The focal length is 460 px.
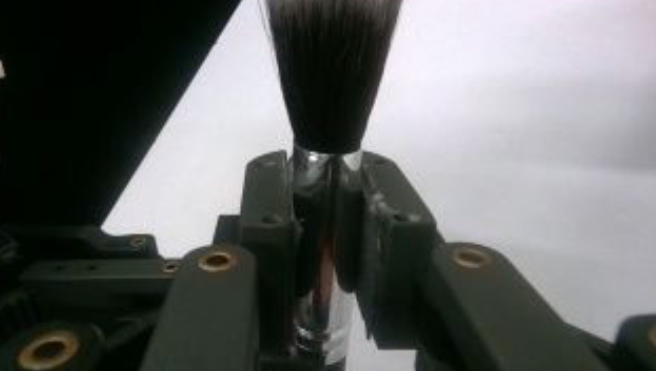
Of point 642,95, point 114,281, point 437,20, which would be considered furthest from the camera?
point 437,20

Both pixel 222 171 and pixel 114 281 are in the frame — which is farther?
pixel 222 171

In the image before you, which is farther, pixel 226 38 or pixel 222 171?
pixel 226 38

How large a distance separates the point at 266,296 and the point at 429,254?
0.029 meters

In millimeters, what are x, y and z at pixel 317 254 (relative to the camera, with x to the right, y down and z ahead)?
(-2, 14, 92)

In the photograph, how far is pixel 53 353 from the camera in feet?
0.184

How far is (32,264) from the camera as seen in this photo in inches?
5.29

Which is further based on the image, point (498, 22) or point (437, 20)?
point (437, 20)

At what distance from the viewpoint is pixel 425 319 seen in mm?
79

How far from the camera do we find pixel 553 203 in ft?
0.598

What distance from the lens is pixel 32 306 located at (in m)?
0.120

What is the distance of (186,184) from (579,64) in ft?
0.881

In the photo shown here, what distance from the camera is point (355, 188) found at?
9.1 centimetres

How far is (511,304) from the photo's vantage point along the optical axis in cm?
6.6

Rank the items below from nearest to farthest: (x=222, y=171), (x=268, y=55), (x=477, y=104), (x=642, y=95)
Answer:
(x=642, y=95) < (x=477, y=104) < (x=222, y=171) < (x=268, y=55)

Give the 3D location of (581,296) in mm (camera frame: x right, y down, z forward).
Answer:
(84, 37, 160)

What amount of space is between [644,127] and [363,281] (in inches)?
5.70

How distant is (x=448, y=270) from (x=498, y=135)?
0.508ft

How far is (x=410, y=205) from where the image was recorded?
86 mm

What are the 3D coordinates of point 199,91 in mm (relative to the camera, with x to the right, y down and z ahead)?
(-123, -90, 432)

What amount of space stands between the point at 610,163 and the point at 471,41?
0.108 m

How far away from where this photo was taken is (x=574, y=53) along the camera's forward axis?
0.214 metres
